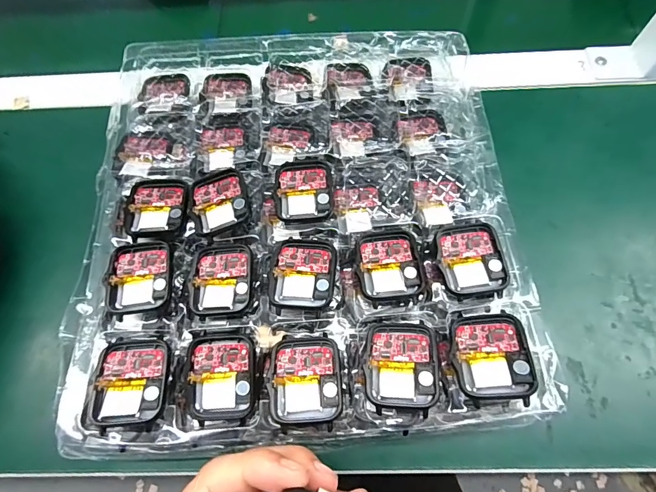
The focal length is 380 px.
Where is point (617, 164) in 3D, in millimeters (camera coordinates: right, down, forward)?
(232, -66, 303)

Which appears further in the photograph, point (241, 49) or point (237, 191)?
point (241, 49)

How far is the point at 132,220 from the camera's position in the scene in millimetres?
247

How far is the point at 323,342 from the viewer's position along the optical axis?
0.210m

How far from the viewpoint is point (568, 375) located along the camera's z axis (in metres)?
0.248

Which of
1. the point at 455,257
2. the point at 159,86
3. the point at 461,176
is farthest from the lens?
the point at 159,86

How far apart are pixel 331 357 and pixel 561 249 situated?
7.87 inches

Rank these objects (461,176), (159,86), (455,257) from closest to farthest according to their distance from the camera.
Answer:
(455,257)
(461,176)
(159,86)

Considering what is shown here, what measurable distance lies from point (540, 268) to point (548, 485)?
832 millimetres

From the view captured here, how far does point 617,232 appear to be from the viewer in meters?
0.284

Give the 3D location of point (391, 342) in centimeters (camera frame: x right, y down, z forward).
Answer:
(3.5, 5.3, 20.7)

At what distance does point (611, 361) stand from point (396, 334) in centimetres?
15.8

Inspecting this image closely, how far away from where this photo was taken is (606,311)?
262 millimetres

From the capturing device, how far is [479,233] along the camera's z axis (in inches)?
9.06

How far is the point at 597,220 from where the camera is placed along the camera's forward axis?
0.288 m

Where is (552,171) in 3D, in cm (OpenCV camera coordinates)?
(18.1, -6.0, 30.4)

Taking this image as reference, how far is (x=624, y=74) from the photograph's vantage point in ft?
1.094

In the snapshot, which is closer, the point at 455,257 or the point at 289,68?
the point at 455,257

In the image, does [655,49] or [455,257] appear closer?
[455,257]

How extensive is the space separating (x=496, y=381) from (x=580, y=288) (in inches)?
5.12

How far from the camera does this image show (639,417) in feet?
0.775

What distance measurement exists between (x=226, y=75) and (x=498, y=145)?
0.229 metres

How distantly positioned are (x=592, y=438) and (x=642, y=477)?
2.980 ft
